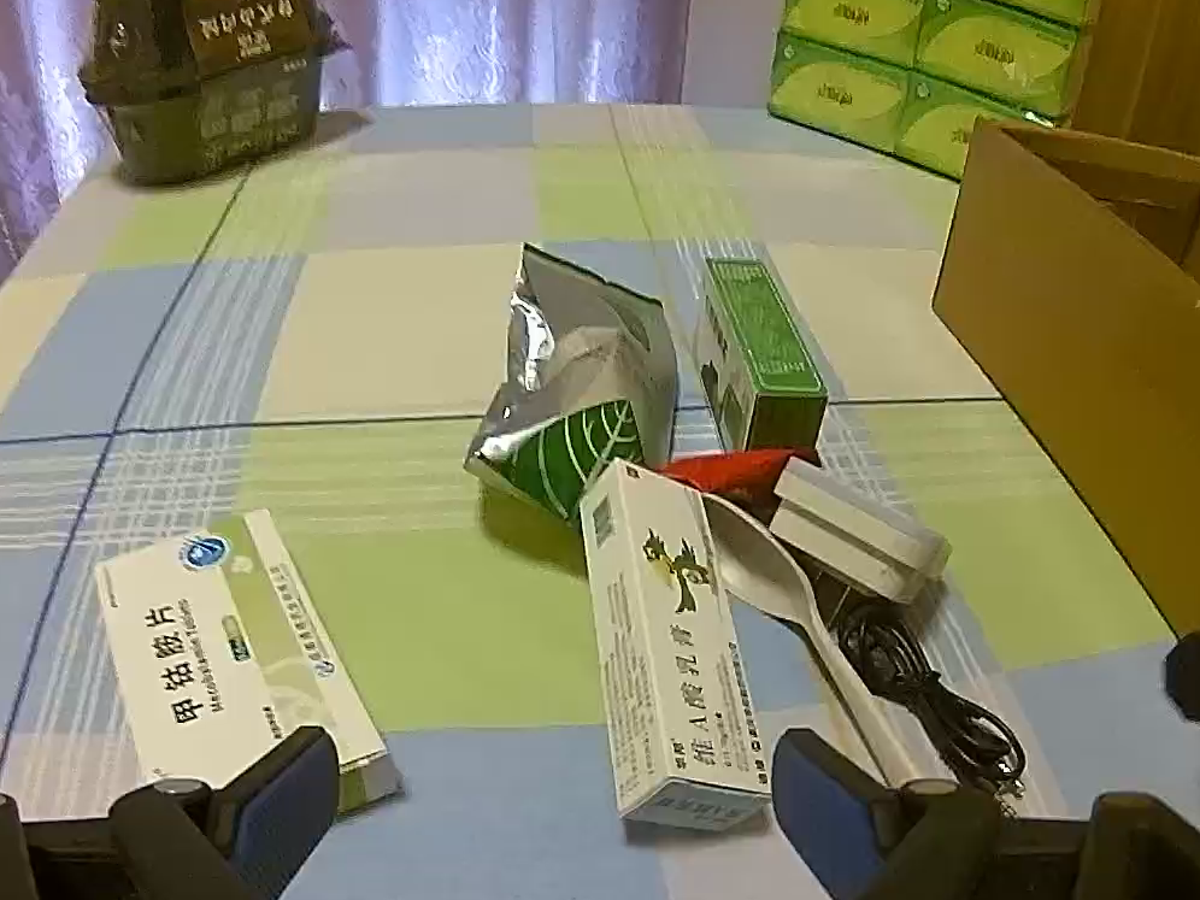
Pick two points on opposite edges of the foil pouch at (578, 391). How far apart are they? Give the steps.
Real size ≈ 7.7 cm
Edges: (506, 372), (673, 416)
Size in pixels = √((673 − 506)² + (416 − 372)²) = 173 px
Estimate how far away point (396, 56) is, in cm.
144.7
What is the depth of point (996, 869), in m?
0.08
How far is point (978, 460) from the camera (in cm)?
40.3
